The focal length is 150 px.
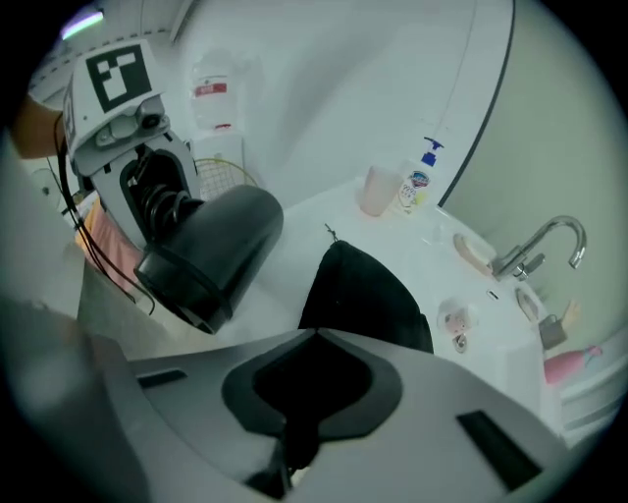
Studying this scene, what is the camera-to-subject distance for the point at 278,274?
195mm

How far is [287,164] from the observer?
2.049ft

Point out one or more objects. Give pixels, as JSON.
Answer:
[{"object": "black cloth bag", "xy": [369, 294]}]

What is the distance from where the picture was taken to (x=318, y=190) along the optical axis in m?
0.60

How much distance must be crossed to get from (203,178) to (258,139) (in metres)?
0.39

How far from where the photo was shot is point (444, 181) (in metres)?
0.30

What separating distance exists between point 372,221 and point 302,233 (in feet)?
0.56

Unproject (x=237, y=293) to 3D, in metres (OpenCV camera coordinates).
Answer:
(-0.049, 0.024, 0.087)

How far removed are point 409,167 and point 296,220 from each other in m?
0.28

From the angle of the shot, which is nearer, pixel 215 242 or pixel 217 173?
pixel 215 242

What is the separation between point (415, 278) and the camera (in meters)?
0.31

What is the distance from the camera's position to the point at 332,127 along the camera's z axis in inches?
16.17

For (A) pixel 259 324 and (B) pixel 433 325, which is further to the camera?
(B) pixel 433 325

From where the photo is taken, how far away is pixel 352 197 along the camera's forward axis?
0.36 metres

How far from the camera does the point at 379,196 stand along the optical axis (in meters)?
0.29

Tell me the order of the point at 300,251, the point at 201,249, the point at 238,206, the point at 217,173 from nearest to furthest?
1. the point at 201,249
2. the point at 238,206
3. the point at 300,251
4. the point at 217,173

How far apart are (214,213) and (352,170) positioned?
0.49m

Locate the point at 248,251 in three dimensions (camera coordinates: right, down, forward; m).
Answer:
(-0.045, -0.003, 0.096)
